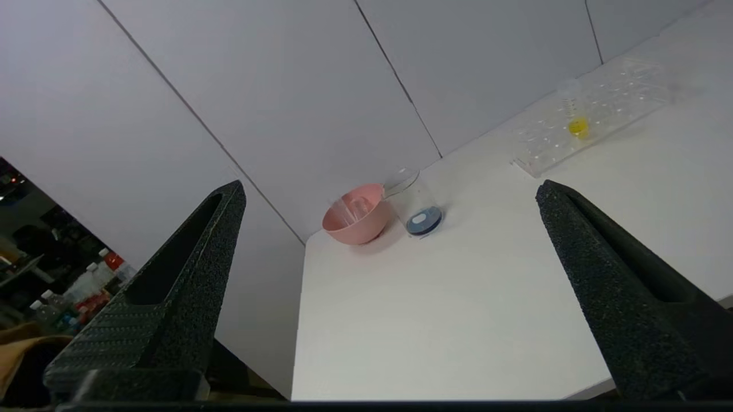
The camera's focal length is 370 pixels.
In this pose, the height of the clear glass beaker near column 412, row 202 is 3 inches.
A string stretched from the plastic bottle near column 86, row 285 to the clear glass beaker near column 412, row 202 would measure 62 inches.
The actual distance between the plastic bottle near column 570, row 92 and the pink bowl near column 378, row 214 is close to 15 inches.
